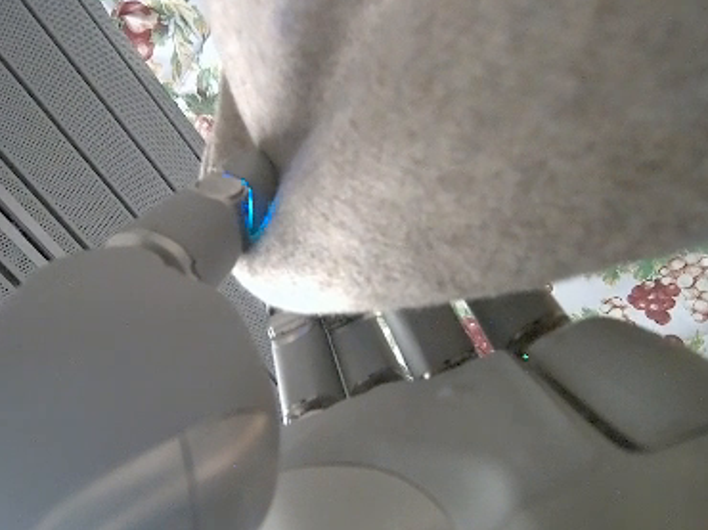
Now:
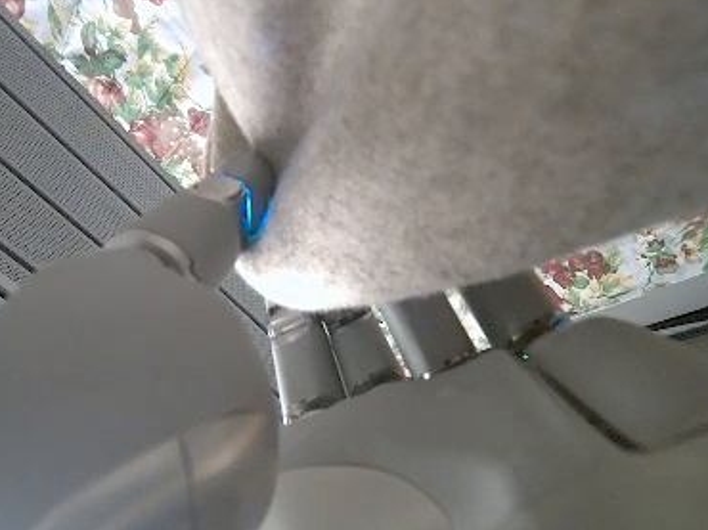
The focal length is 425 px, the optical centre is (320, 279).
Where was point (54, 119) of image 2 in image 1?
[147, 142]
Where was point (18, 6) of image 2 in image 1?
[148, 50]
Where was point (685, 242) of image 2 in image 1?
out of view
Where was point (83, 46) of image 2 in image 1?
[196, 88]
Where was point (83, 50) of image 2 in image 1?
[195, 91]
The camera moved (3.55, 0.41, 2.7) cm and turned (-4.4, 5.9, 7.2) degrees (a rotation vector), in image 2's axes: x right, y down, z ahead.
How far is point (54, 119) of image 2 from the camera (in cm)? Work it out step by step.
In image 1: (147, 142)
Lens distortion: small, but non-square pixels can throw off triangulation
Estimated depth: about 137.9 cm
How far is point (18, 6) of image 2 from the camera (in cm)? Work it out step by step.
In image 1: (148, 50)
Lens distortion: small, but non-square pixels can throw off triangulation
Estimated depth: about 60.7 cm
